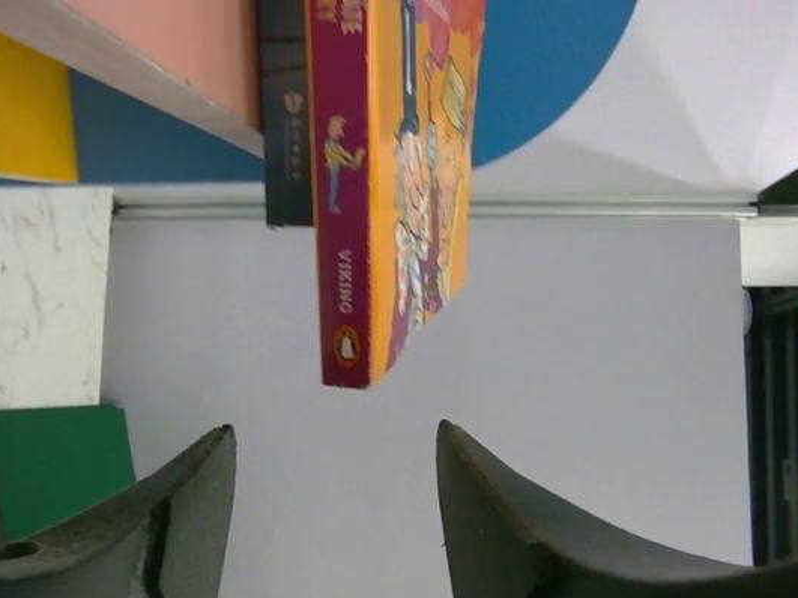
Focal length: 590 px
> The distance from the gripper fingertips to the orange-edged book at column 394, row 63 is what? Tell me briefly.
Roughly 8.8 centimetres.
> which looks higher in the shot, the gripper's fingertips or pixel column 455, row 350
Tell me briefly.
In the shot, pixel column 455, row 350 appears higher than the gripper's fingertips.
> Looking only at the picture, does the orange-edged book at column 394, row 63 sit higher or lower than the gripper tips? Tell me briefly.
In the picture, the orange-edged book at column 394, row 63 appears higher than the gripper tips.
